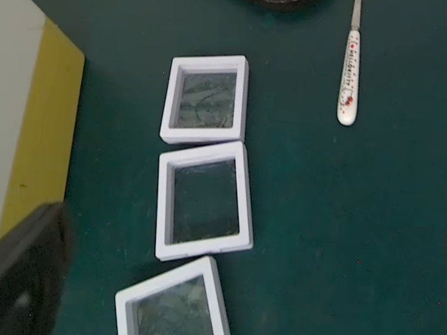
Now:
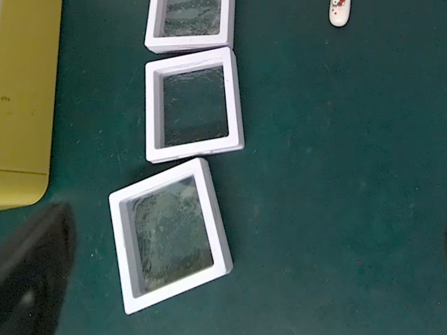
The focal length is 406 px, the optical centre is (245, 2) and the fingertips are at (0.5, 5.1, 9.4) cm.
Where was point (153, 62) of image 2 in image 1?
[166, 153]
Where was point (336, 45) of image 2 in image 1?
[344, 144]
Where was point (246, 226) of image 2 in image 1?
[254, 333]
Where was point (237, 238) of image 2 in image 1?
out of view
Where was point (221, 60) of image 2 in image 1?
[233, 154]
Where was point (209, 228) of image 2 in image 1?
out of view
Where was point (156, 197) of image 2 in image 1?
[162, 298]
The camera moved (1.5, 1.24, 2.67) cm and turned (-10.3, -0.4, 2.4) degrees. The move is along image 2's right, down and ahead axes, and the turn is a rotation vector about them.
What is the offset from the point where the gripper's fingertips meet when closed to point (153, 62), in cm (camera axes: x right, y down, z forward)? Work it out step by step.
Match in image 1: (166, 153)
Lens distortion: small
Without the rotation = (166, 153) rotated by (10.3, 0.4, -2.4) degrees = (177, 77)
Parallax in x = 177 - 153 = 24 px
Pixels from centre = 177 - 245 = -68 px
Depth = (focal length * move right - pixels from centre * move ahead) / parallax = (406 * 1.5 - (-68) * 2.67) / 24 = (609 - (-181.56)) / 24 = 790.56 / 24 = 32.9 cm
Right of the camera ~ -7.5 cm
Down from the camera ~ 4.6 cm
Offset = (right, down, depth) - fingertips = (-7.5, 4.6, 32.9) - (0.5, 5.1, 9.4) = (-8.0, -0.5, 23.5) cm
Between the fingers? no
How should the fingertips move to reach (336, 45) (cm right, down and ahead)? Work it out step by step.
Match in image 1: (344, 144)
Lens distortion: small, but non-square pixels can throw off triangulation
Estimated depth ~ 32.6 cm
Right of the camera ~ 7.3 cm
Down from the camera ~ 3.2 cm
Offset = (right, down, depth) - fingertips = (7.3, 3.2, 32.6) - (0.5, 5.1, 9.4) = (6.8, -1.9, 23.2) cm
Between the fingers? no
